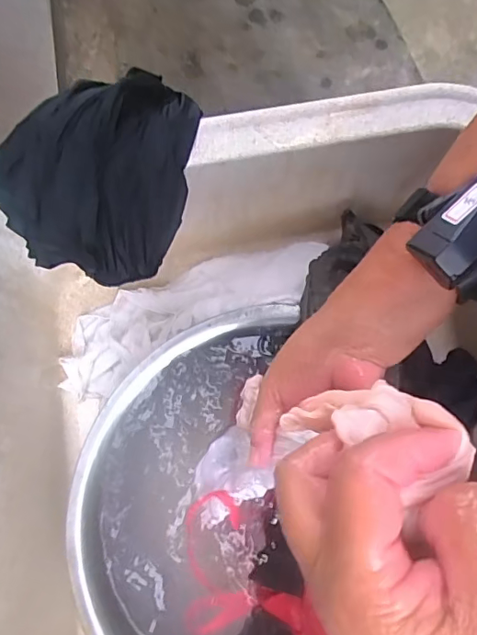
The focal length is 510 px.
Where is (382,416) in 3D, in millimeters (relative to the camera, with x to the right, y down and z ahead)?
(51, 35, 176)

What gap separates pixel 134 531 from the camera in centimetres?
50.4

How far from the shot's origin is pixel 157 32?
1.310 m

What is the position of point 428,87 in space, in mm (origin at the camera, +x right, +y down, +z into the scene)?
(169, -203, 456)

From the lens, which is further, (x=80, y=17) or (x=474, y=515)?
(x=80, y=17)

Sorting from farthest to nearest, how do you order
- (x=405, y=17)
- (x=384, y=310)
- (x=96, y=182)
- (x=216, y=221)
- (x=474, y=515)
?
(x=405, y=17) > (x=216, y=221) > (x=96, y=182) > (x=384, y=310) > (x=474, y=515)

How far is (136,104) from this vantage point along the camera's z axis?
0.452 m

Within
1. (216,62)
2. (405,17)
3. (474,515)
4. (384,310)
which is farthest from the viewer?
(405,17)

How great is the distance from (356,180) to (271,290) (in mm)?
155

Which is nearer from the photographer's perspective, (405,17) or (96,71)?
(96,71)

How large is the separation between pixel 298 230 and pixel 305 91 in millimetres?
843

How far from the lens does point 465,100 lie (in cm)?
45.6

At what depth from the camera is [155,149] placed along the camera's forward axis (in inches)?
16.90

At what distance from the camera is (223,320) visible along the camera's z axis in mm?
526

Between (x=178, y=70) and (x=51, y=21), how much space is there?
30.4 centimetres

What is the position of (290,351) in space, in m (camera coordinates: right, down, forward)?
(0.035, 0.023, 0.339)

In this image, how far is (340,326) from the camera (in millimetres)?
317

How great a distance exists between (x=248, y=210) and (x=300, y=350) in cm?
26.8

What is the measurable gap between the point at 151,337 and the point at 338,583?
458mm

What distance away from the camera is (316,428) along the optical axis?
295 mm

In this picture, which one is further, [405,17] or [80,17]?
[405,17]

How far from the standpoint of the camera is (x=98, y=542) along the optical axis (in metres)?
0.492

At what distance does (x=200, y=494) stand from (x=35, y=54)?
3.622 ft
